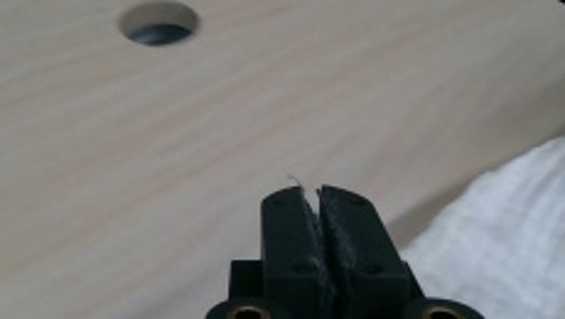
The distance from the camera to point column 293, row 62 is thirty-two centimetres.
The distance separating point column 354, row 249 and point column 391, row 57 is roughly twenty-seven centimetres.
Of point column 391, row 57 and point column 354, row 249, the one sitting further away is point column 391, row 57.
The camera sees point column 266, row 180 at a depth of twenty-six centimetres.
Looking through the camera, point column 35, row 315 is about twenty centimetres away.
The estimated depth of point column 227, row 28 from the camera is thirty-four centimetres.
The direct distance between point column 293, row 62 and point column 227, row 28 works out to five centimetres.
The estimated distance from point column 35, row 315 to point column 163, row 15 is twenty-two centimetres.
